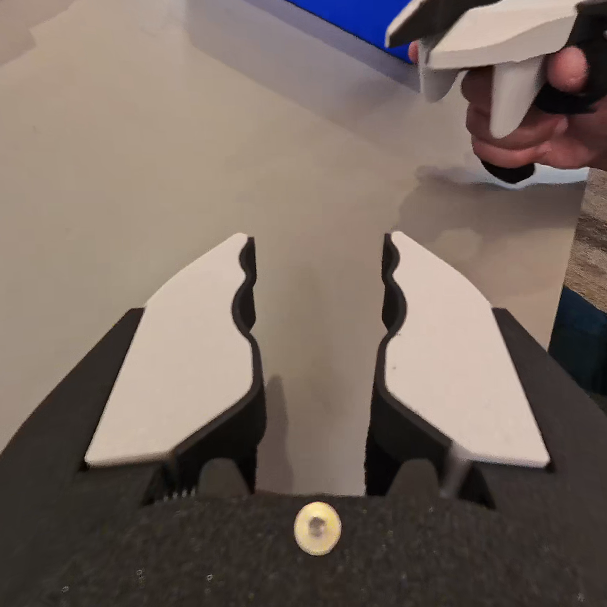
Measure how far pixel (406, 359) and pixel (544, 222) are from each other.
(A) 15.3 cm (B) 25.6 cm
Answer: B
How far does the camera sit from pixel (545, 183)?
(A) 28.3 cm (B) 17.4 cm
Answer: A
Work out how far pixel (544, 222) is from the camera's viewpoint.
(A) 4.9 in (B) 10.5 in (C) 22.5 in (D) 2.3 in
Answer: B
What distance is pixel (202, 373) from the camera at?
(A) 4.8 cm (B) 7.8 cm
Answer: B
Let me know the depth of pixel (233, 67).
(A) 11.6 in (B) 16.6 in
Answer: A
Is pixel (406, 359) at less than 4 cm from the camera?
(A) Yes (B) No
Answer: B
